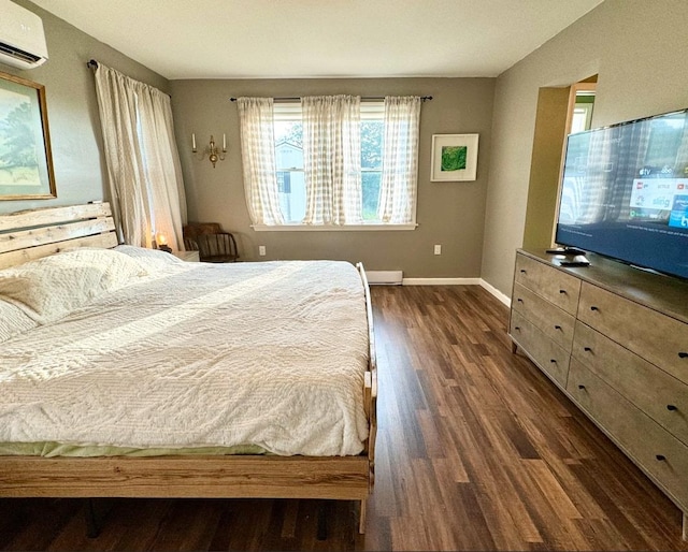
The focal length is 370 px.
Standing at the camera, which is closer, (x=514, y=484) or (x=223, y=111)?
(x=514, y=484)

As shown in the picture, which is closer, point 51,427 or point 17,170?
point 51,427

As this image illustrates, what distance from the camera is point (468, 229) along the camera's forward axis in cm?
468

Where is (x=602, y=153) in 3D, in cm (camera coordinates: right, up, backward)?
(153, 73, -218)

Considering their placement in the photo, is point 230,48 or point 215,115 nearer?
point 230,48

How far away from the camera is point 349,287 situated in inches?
94.3

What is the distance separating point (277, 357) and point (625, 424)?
1.62 m

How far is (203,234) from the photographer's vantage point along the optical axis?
457 centimetres

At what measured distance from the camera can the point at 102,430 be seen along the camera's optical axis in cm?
126

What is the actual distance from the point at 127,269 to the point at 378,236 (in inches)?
115

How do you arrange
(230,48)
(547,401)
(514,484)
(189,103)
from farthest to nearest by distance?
(189,103)
(230,48)
(547,401)
(514,484)

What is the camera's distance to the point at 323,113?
430cm

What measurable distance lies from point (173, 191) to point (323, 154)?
174cm

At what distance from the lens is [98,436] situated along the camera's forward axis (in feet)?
4.15

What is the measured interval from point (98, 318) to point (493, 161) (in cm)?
423

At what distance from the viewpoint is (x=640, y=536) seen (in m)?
1.42

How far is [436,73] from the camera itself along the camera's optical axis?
418 centimetres

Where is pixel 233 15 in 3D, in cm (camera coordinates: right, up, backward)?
(-80, 189, -268)

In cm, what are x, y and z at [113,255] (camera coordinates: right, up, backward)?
(-160, 15, -256)

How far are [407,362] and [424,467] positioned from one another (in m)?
1.06

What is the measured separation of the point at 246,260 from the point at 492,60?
355 centimetres

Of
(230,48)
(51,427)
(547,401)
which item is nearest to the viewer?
(51,427)

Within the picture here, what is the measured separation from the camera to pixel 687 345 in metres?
1.38
